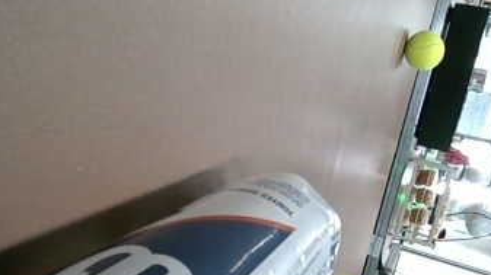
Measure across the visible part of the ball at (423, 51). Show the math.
Physical span ≈ 6.4 cm
Endpoints: (423, 31), (423, 69)
Span in the image = 69 − 31 = 38 px
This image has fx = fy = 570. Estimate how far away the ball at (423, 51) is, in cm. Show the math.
Depth = focal length × physical span ÷ span in the image = 570 × 6.4 ÷ 38 = 96.0 cm
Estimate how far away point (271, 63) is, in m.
0.342
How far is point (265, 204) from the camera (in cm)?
23.8
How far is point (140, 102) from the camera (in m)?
0.212
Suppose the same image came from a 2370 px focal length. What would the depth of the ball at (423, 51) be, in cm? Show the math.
Depth = focal length × physical span ÷ span in the image = 2370 × 6.4 ÷ 38 = 399.2 cm
